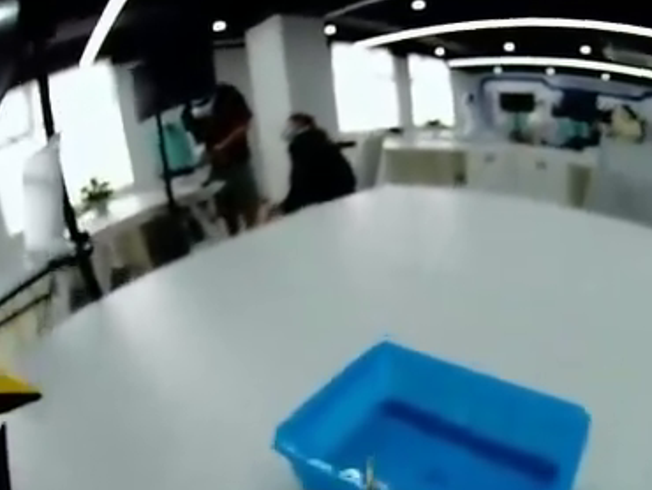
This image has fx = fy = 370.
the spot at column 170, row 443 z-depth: 27.3 centimeters
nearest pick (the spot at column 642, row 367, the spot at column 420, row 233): The spot at column 642, row 367
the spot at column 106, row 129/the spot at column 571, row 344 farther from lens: The spot at column 106, row 129
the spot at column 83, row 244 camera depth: 75.0 centimeters
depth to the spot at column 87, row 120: 348.0 centimeters
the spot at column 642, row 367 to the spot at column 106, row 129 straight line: 471.3 centimeters
